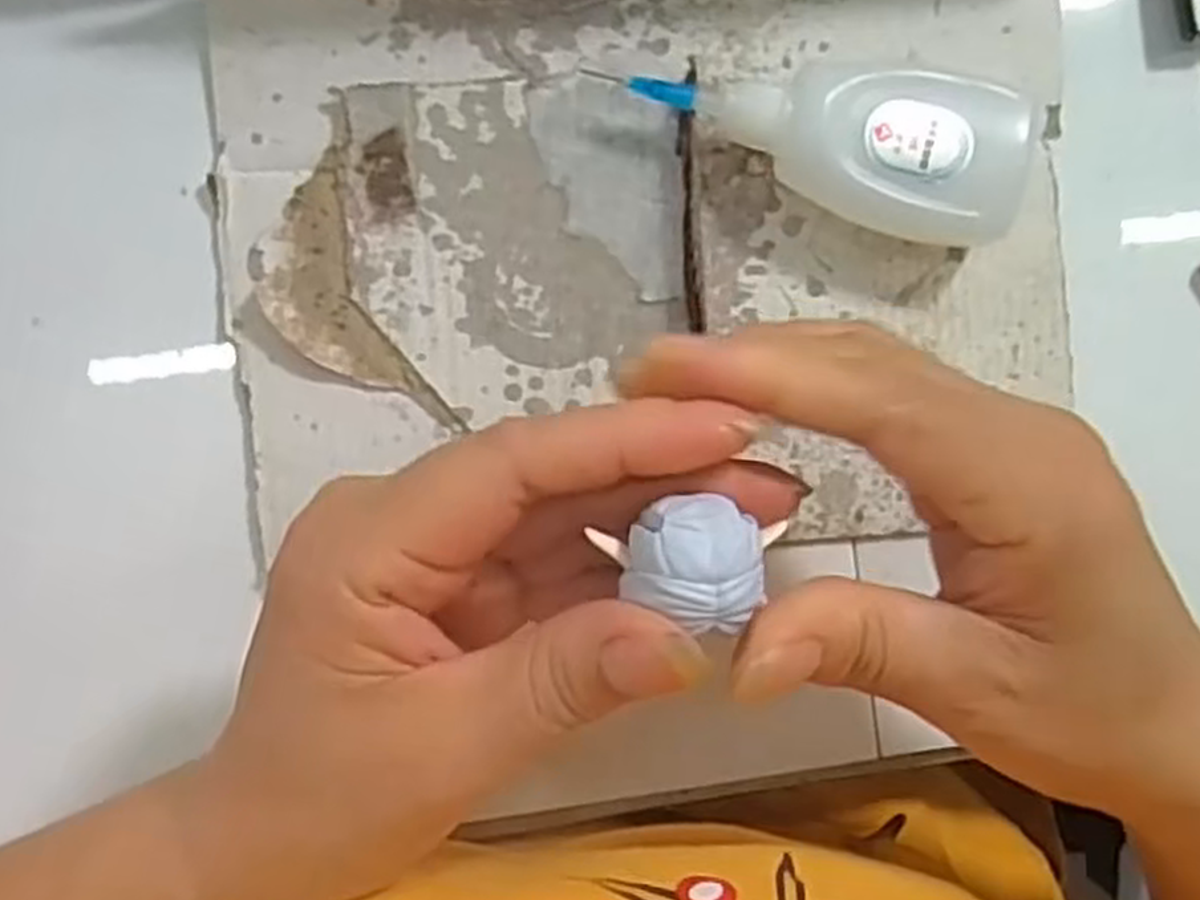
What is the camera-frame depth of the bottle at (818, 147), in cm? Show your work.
Edges: (581, 70), (1035, 153)
True size across the view ≈ 12.4 cm
Size in the image = √((1035 − 581)² + (153 − 70)²) = 462 px
Focal length ≈ 1050 px
Depth = focal length × true size / size in the image = 1050 × 12.4 / 462 = 28.2 cm
